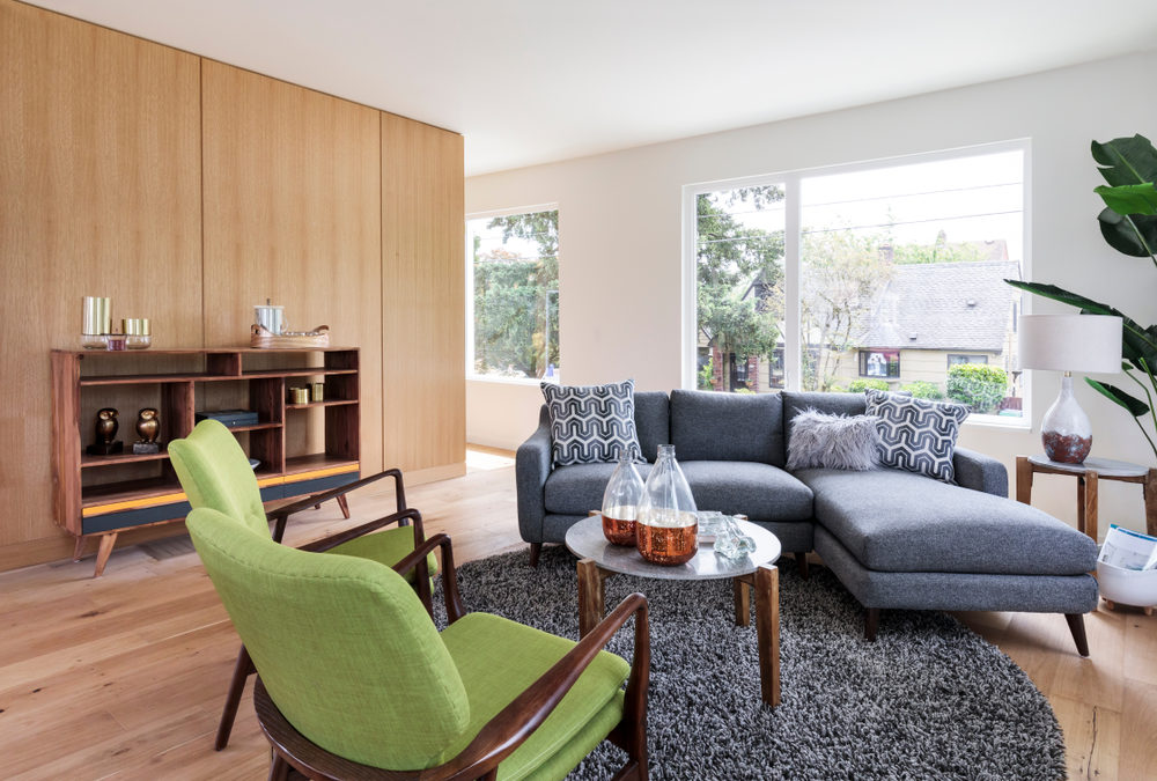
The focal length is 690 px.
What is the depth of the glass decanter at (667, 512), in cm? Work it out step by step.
Edge pixels: (667, 444), (667, 566)
True span ≈ 37.1 cm
Span in pixels = 566 - 444 = 122 px
Depth = focal length · true span / span in pixels = 690 · 37.1 / 122 = 209.8 cm
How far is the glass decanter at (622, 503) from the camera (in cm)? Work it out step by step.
Edge pixels: (630, 447), (617, 545)
True span ≈ 32.4 cm
Span in pixels = √((630 - 617)² + (545 - 447)²) = 99 px
Depth = focal length · true span / span in pixels = 690 · 32.4 / 99 = 225.8 cm
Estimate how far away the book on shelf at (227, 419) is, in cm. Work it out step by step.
Edge pixels: (195, 419), (259, 416)
True span ≈ 36.3 cm
Span in pixels = √((259 - 195)² + (419 - 416)²) = 64 px
Depth = focal length · true span / span in pixels = 690 · 36.3 / 64 = 391.4 cm
